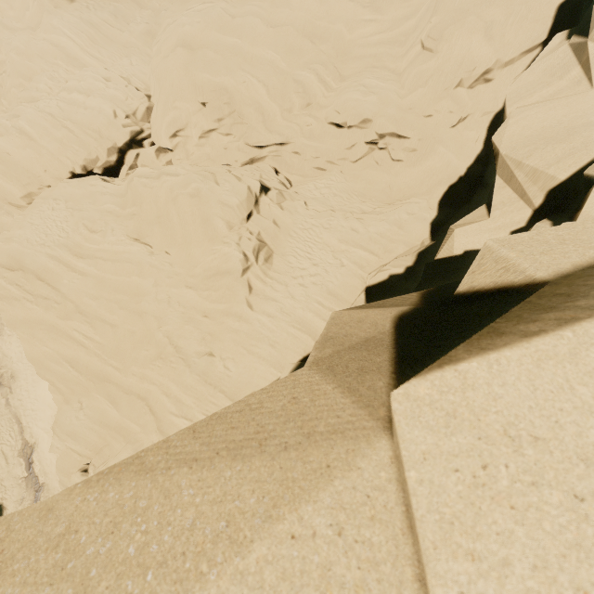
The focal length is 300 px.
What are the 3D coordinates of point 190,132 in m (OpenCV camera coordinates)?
(-6.51, -10.10, 18.20)

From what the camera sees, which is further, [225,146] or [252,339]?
[225,146]

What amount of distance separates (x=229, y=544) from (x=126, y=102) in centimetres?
2538

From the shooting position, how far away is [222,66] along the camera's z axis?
1559cm

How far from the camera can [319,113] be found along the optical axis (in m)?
16.1

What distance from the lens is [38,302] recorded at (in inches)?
632

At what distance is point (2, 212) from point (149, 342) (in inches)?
950

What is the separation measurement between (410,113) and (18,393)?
31.2 m

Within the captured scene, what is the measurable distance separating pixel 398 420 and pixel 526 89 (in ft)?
24.0

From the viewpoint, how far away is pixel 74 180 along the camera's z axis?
1817 centimetres

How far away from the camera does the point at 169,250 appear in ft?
49.2

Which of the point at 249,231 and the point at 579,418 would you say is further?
the point at 249,231

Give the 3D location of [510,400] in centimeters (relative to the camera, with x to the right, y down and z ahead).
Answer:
(30, 15, 42)

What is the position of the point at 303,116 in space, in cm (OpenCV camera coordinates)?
(33, -991, 1630)

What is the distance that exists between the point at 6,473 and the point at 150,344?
16026 millimetres

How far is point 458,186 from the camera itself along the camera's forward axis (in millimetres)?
14320

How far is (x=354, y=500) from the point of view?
48cm

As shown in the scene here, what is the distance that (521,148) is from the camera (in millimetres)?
4234

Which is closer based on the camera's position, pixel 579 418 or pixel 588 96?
pixel 579 418

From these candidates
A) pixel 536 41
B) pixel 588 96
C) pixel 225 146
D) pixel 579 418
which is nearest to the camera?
pixel 579 418

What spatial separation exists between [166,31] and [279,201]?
12826 mm

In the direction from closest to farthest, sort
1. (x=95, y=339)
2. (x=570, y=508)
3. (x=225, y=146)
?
(x=570, y=508) → (x=95, y=339) → (x=225, y=146)

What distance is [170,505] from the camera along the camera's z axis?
1.92 ft
